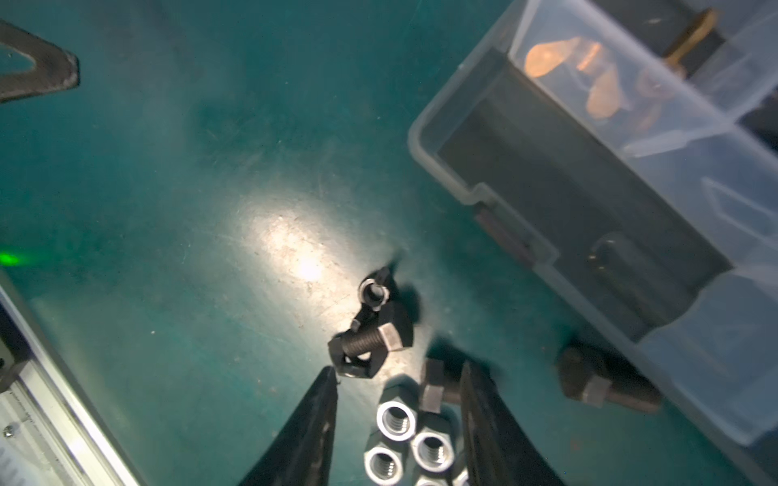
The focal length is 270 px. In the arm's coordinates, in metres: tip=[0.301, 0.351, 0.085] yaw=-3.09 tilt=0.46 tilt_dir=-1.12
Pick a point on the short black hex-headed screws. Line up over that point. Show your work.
Short black hex-headed screws: pixel (369, 341)
Spot straight below the gripper: (417, 321)
Offset right in the image ≈ -0.026 m
Offset up in the image ≈ -0.008 m
Image right, in the arm's axes = (cos(yaw), sin(yaw)) = (cos(-3.09), sin(-3.09)) = (-0.999, -0.052)
Image up, in the arm's axes = (-sin(yaw), cos(yaw)) = (0.052, -0.999)
Move = offset right · image right + offset up · image up = -0.026 · (-0.999, -0.052) + (-0.008) · (0.052, -0.999) = (0.026, 0.009) m
New position = tip + move = (0.301, 0.351) + (0.026, 0.009) = (0.327, 0.360) m
Distance to move = √(0.026² + 0.009²) = 0.028 m
Lined up to begin with (within 0.02 m)? 0.028 ≥ 0.02, so no
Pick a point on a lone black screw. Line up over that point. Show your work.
Lone black screw: pixel (590, 387)
Spot straight below the gripper: (417, 321)
Offset right in the image ≈ 0.082 m
Offset up in the image ≈ -0.017 m
Image right, in the arm's axes = (cos(yaw), sin(yaw)) = (cos(-3.09), sin(-3.09)) = (-0.999, -0.052)
Image up, in the arm's axes = (-sin(yaw), cos(yaw)) = (0.052, -0.999)
Move = offset right · image right + offset up · image up = 0.082 · (-0.999, -0.052) + (-0.017) · (0.052, -0.999) = (-0.083, 0.013) m
New position = tip + move = (0.301, 0.351) + (-0.083, 0.013) = (0.218, 0.364) m
Distance to move = √((-0.083)² + 0.013²) = 0.084 m
Lined up to begin with (within 0.02 m)? 0.084 ≥ 0.02, so no
